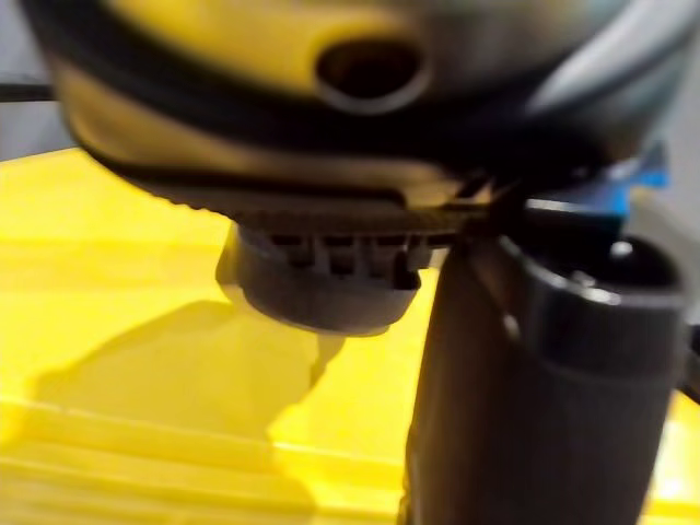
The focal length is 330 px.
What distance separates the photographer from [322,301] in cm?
15.5

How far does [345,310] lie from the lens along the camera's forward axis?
159mm

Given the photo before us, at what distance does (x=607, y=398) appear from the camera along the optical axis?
0.038m

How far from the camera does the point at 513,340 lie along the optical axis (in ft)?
0.137

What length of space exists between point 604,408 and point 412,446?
4.3 cm

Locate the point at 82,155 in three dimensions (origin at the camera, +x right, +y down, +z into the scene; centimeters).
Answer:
(-22.4, -9.9, 25.6)

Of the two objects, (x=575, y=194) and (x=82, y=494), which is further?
(x=82, y=494)

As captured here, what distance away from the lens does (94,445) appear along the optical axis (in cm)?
10.9

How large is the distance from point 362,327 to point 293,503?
80 mm

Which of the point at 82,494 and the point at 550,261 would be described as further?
the point at 82,494

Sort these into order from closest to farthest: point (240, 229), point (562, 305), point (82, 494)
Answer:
point (562, 305) < point (82, 494) < point (240, 229)

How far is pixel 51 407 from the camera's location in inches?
4.31

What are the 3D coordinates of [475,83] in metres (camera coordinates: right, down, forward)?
(0.014, -0.026, 0.043)

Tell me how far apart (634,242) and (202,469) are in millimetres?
139

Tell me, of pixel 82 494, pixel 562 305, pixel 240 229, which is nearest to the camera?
pixel 562 305

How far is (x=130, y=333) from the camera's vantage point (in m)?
0.149

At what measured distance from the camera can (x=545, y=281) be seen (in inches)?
1.57

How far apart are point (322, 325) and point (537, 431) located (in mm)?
132

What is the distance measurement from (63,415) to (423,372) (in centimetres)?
12.6

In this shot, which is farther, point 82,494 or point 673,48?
point 82,494

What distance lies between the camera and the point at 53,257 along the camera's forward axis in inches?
6.54

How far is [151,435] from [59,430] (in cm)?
2.8

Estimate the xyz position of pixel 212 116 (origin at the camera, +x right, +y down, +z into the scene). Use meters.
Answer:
(-0.021, -0.022, 0.044)
